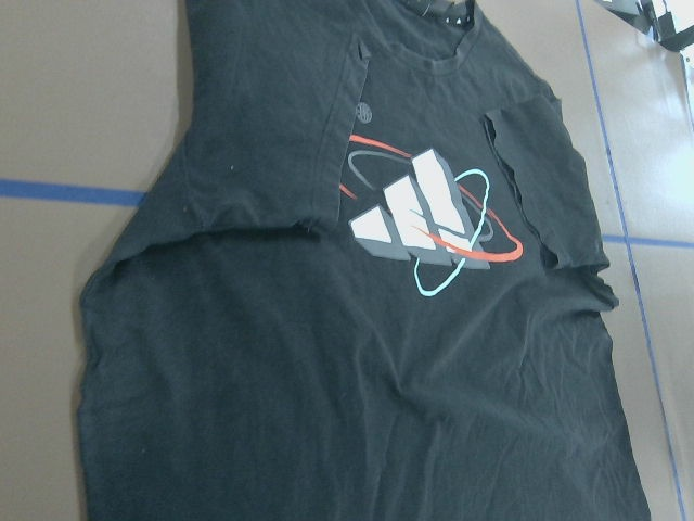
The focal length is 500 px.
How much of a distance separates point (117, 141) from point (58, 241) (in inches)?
2.81

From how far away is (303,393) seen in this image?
0.34 m

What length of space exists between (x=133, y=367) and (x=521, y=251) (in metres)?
0.40

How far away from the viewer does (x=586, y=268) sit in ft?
1.89

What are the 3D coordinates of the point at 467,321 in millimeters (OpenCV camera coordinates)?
(108, 52, 453)

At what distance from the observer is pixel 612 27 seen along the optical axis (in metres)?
0.83

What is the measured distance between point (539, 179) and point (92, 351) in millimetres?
480

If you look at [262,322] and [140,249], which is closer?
[140,249]

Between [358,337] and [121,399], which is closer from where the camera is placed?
[121,399]

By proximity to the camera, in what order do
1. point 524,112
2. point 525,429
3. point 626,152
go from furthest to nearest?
point 626,152 → point 524,112 → point 525,429

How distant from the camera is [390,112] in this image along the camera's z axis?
1.495 feet

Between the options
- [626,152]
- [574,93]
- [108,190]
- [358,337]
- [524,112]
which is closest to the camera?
[108,190]

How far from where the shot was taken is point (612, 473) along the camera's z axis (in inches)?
21.63

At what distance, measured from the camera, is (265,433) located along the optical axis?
0.32 m

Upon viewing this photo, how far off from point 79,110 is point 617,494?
62.0 centimetres

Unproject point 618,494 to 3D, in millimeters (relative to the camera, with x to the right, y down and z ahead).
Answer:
(296, 252, 548)

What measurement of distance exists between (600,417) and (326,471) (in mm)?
369

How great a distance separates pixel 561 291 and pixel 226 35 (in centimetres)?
42.2

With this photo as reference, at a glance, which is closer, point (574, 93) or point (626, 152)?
point (574, 93)

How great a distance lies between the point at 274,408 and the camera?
1.064 feet

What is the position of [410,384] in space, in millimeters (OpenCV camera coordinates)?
(49, 95, 396)

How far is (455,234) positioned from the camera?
472 millimetres

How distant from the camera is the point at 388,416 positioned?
0.38m
